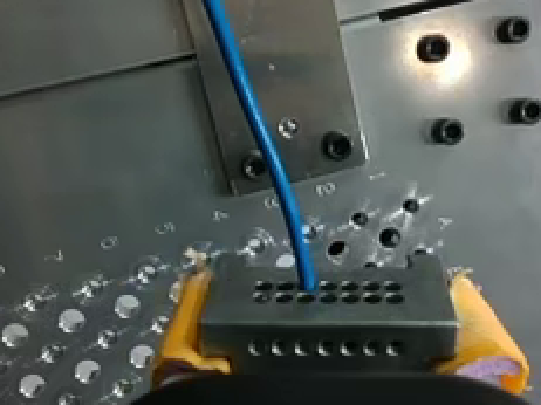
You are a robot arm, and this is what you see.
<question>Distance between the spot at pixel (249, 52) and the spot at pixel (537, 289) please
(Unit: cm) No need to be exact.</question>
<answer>14</answer>
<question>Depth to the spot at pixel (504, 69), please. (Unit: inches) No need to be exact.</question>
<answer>10</answer>
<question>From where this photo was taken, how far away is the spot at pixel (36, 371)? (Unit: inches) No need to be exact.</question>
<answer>10</answer>
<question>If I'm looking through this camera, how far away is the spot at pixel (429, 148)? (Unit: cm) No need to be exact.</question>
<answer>26</answer>
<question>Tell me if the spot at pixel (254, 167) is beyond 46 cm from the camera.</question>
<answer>no</answer>
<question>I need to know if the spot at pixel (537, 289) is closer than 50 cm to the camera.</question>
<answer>yes</answer>
